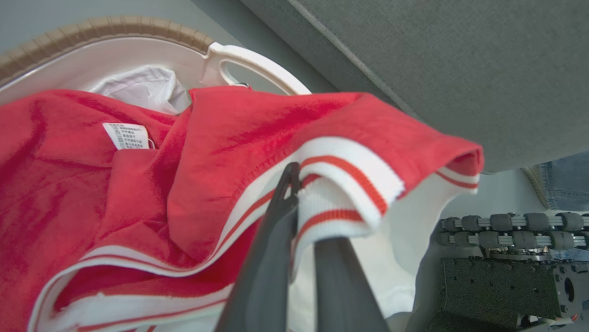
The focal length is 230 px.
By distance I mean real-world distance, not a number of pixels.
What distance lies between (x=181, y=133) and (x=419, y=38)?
0.214 m

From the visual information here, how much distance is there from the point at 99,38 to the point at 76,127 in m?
0.055

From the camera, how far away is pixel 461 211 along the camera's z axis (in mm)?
464

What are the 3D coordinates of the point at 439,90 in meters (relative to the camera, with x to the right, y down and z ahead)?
(0.147, -0.076, 0.225)

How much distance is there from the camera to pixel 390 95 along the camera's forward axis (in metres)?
0.258

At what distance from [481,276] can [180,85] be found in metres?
0.401

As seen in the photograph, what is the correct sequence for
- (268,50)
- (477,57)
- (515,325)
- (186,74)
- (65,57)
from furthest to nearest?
1. (268,50)
2. (515,325)
3. (477,57)
4. (186,74)
5. (65,57)

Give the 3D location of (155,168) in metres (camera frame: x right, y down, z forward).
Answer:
(-0.085, 0.002, 0.139)

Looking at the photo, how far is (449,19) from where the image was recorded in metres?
0.177

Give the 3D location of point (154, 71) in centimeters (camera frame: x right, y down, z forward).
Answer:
(-9.9, -6.7, 15.8)

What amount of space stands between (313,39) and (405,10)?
10.4 cm

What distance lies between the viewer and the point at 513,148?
0.769 ft

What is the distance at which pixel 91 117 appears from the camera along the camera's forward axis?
0.136m

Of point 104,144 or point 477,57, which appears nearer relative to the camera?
point 104,144

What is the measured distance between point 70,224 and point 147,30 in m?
0.129

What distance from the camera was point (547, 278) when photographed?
23.0 cm

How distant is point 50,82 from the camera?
0.123 meters

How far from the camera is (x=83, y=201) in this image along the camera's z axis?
140 mm

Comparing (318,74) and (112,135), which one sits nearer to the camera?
(112,135)

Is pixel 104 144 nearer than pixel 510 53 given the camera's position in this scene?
Yes

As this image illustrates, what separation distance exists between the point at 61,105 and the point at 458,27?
28.5 cm

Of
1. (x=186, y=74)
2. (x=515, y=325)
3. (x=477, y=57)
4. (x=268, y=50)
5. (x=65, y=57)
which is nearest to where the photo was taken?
(x=65, y=57)

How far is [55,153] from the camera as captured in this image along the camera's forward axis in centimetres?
12.7
